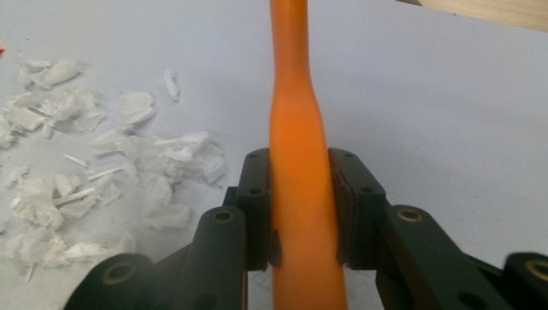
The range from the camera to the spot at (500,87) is 19 centimetres.
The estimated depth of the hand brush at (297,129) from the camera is 9 centimetres.
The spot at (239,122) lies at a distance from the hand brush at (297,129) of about 11 centimetres.
